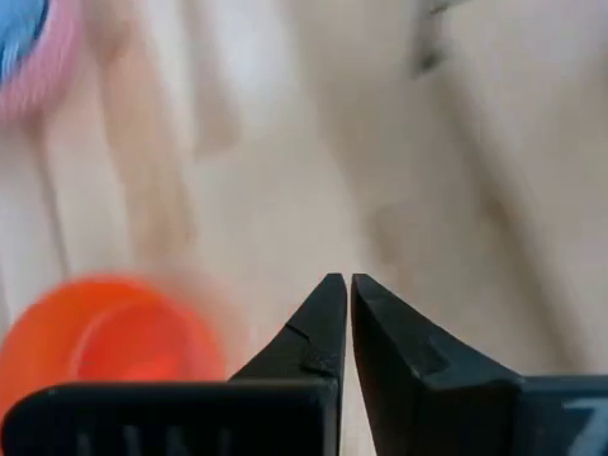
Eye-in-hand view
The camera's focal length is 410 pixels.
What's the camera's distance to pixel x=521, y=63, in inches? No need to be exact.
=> Looks like 7 inches.
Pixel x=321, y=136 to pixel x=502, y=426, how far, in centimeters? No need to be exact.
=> approx 22 centimeters
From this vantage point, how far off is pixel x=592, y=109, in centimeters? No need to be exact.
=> Approximately 18 centimeters.
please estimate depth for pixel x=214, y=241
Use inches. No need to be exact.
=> About 10 inches from the camera.
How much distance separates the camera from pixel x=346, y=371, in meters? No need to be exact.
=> It's 0.22 meters away.
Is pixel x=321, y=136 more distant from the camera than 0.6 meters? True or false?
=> false
